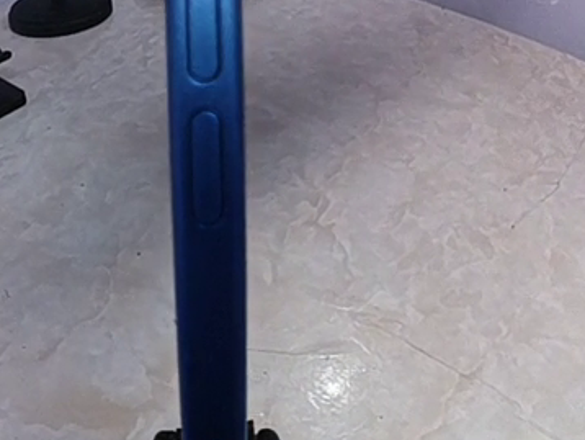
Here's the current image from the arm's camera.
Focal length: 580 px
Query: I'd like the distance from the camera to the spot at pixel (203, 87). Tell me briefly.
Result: From where the picture was taken, the spot at pixel (203, 87) is about 0.055 metres away.
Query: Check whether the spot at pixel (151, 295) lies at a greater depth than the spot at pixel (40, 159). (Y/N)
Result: N
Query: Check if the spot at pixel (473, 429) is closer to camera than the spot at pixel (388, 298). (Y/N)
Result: Y
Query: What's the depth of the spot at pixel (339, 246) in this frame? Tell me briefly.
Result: The distance between the lens and the spot at pixel (339, 246) is 0.330 metres.
